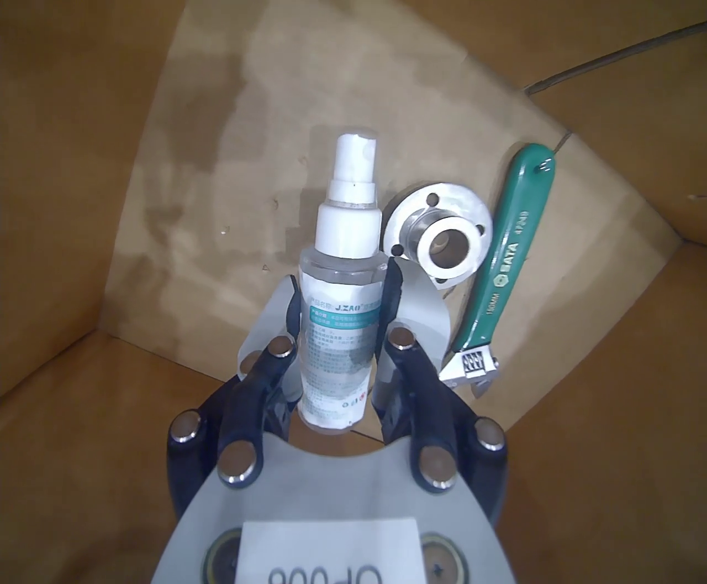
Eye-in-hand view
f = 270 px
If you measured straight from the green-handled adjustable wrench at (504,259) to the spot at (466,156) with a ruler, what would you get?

Estimated: 2.2 inches.

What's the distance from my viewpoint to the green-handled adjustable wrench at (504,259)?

About 5.2 inches.

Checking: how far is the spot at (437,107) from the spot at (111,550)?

My estimate is 8.7 inches.

